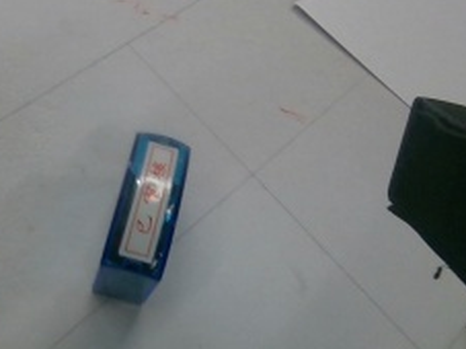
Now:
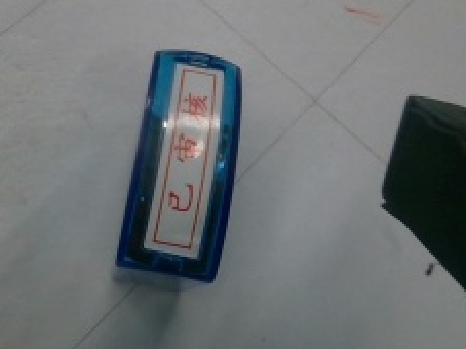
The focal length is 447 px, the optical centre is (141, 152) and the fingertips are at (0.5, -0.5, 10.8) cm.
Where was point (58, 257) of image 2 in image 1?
[53, 272]
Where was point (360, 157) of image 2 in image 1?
[282, 217]
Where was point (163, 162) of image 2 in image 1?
[135, 202]
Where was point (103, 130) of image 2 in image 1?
[95, 182]
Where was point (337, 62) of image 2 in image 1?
[271, 148]
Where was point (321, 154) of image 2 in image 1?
[253, 214]
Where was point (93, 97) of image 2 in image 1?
[90, 157]
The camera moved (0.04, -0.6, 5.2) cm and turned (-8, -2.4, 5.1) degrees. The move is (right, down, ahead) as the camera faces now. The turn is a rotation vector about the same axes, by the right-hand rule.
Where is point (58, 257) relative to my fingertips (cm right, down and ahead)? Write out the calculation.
Match in image 1: (53, 272)
Lens distortion: small
Without the rotation = (53, 272) rotated by (8, 2.4, -5.1) degrees = (82, 213)
Shift in y = 213 - 257 = -44 px
Pixels from centre = 213 - 152 = 61 px
Depth = (focal length * move down - pixels from centre * move ahead) / shift = (447 * (-0.6) - 61 * 5.2) / (-44) = (-268.2 - 317.2) / (-44) = -585.4 / (-44) = 13.3 cm
Right of the camera = (x - centre x) * depth / focal length = (58 - 141) * 13.3 / 447 = -2.5 cm
Down from the camera = (y - centre y) * depth / focal length = (257 - 152) * 13.3 / 447 = 3.1 cm
Offset = (right, down, depth) - fingertips = (-2.5, 3.1, 13.3) - (0.5, -0.5, 10.8) = (-3.0, 3.6, 2.5) cm
Is that point where the fingertips would close? no
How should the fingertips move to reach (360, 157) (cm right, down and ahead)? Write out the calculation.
Match in image 1: (282, 217)
Lens distortion: small
Without the rotation = (282, 217) rotated by (8, 2.4, -5.1) degrees = (304, 141)
Shift in x = 304 - 360 = -56 px
Pixels from centre = 304 - 141 = 163 px
Depth = (focal length * move right - pixels from centre * move ahead) / shift = (447 * 0.04 - 163 * 5.2) / (-56) = (17.88 - 847.6) / (-56) = -829.72 / (-56) = 14.8 cm
Right of the camera = (x - centre x) * depth / focal length = (360 - 141) * 14.8 / 447 = 7.3 cm
Down from the camera = (y - centre y) * depth / focal length = (157 - 152) * 14.8 / 447 = 0.2 cm
Offset = (right, down, depth) - fingertips = (7.3, 0.2, 14.8) - (0.5, -0.5, 10.8) = (6.8, 0.7, 4.0) cm
Is that point where the fingertips would close? no
